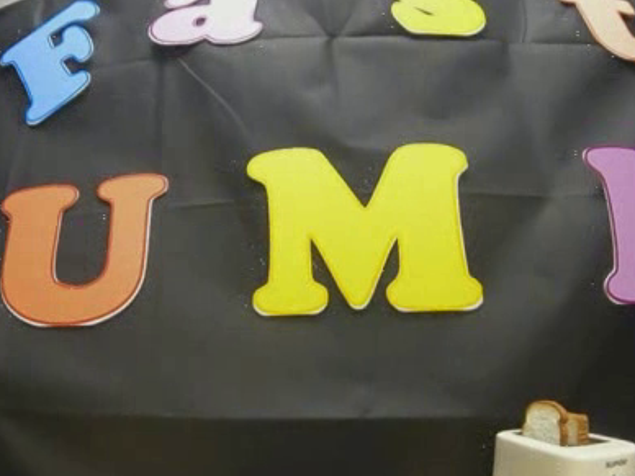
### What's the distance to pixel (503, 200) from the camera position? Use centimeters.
Pixel (503, 200) sits about 82.6 centimeters away.

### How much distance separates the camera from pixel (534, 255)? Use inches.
Somewhere near 31.2 inches.

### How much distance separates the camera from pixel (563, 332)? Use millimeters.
Maybe 751 millimeters.

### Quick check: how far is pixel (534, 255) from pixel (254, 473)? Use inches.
Just about 22.6 inches.

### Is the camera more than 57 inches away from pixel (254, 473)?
no

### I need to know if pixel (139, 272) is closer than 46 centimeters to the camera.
no

